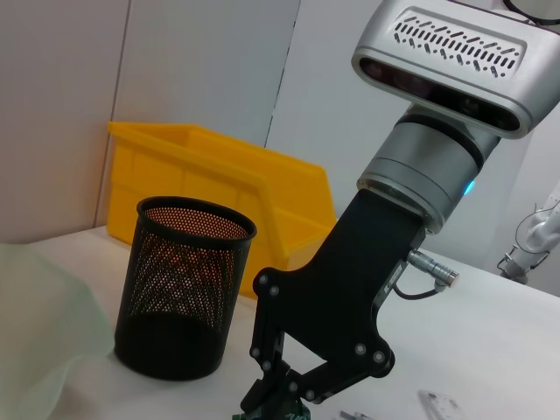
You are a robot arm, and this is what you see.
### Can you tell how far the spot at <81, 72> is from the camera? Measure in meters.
0.507m.

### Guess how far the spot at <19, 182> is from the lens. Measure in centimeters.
48.6cm.

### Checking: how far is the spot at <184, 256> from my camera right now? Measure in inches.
13.2in.

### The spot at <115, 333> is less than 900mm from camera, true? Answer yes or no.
Yes.

